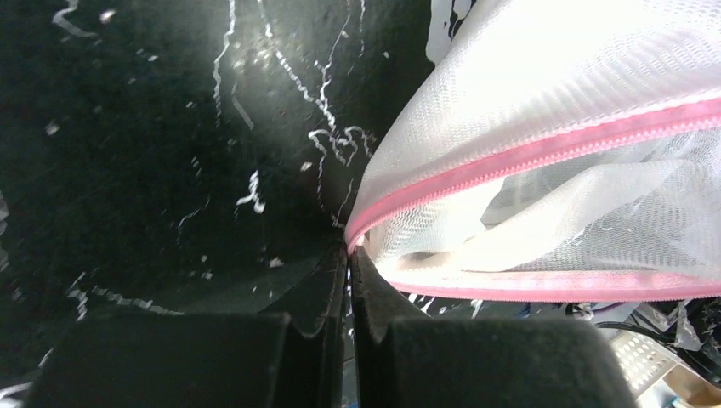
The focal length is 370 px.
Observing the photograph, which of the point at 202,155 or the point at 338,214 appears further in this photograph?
the point at 338,214

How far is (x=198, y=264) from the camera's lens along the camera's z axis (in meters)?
0.127

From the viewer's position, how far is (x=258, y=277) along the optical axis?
0.473 feet

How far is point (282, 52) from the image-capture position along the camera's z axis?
0.331 ft

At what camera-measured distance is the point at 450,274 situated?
17.2 cm

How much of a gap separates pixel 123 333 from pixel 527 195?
16.6 cm

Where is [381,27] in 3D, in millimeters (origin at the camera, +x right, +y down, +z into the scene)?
(8, -54, 111)

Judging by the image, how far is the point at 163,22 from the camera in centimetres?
8.4

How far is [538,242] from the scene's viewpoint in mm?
168

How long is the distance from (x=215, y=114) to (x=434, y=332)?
0.296ft

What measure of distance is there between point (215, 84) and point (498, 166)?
0.252 feet

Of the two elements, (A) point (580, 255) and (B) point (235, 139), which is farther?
(A) point (580, 255)

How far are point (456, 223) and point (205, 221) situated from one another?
9.8 cm

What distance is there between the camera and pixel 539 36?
104mm

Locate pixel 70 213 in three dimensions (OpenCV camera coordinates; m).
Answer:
(-0.076, 0.002, 0.097)

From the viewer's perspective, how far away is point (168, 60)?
0.291 ft

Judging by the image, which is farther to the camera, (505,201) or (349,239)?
(505,201)
